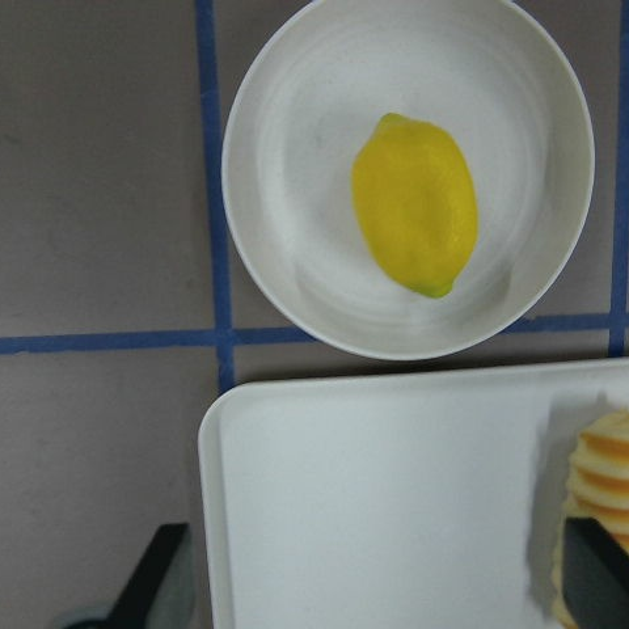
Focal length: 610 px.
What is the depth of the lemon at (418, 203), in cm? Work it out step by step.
True span ≈ 5.8 cm
Edges: (357, 216), (474, 193)
Span in pixels = sqrt((474 - 357)^2 + (216 - 193)^2) = 119 px
Depth = focal length * true span / span in pixels = 610 * 5.8 / 119 = 29.7 cm
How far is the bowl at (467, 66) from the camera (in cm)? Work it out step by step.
True span ≈ 19.6 cm
Edges: (222, 180), (592, 180)
Span in pixels = 592 - 222 = 370 px
Depth = focal length * true span / span in pixels = 610 * 19.6 / 370 = 32.3 cm
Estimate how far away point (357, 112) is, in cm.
33.6
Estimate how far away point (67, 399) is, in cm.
36.0
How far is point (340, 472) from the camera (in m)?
0.38
